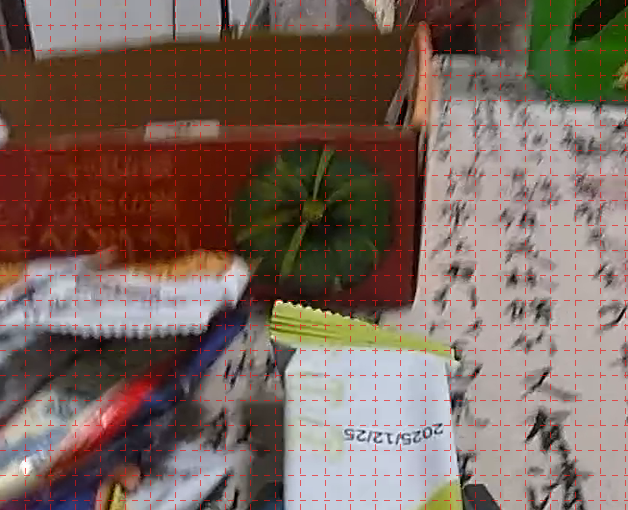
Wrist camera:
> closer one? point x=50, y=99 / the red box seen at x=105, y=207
The red box seen at x=105, y=207
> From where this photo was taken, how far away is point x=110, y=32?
1.657 m
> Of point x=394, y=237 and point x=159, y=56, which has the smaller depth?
Point x=394, y=237
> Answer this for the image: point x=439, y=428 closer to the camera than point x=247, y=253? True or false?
True
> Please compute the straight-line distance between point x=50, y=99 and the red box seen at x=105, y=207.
0.268 m
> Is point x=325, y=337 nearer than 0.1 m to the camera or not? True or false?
False
